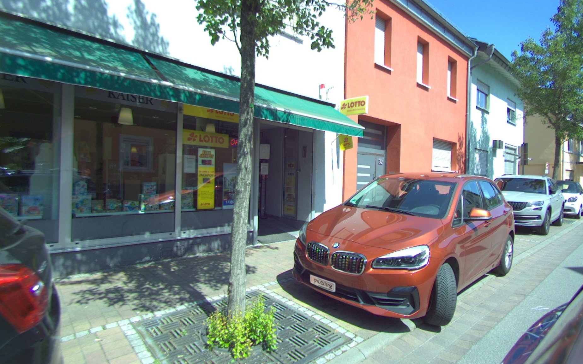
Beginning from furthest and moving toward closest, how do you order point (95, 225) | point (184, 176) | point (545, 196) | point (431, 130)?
point (431, 130)
point (545, 196)
point (184, 176)
point (95, 225)

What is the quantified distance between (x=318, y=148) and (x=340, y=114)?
0.98 metres

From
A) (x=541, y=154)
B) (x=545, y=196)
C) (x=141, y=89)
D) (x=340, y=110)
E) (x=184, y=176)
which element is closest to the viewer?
(x=141, y=89)

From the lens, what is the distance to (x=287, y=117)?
5.39 m

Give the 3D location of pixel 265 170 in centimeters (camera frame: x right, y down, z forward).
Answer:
(-72, -30, 865)

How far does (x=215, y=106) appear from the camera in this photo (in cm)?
437

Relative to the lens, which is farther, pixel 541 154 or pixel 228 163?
pixel 541 154

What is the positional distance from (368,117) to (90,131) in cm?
1067

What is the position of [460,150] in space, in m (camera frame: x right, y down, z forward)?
(7.17, -1.29, 13.46)

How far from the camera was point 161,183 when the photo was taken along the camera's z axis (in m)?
6.14

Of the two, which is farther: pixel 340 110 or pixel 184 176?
pixel 340 110

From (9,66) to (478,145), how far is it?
16775 mm

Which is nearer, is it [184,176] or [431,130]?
[184,176]

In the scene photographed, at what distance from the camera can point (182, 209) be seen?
7119mm

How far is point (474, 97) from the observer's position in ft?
47.7

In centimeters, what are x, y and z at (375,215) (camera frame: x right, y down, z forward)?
(102, 39, 388)

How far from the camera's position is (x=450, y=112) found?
12.7 meters

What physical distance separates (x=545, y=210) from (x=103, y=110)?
39.6 feet

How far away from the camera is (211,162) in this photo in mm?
6717

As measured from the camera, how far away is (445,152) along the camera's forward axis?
13.0 metres

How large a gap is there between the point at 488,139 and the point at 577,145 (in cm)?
2061

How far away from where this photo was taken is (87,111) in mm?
8220

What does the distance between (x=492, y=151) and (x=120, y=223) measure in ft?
56.9
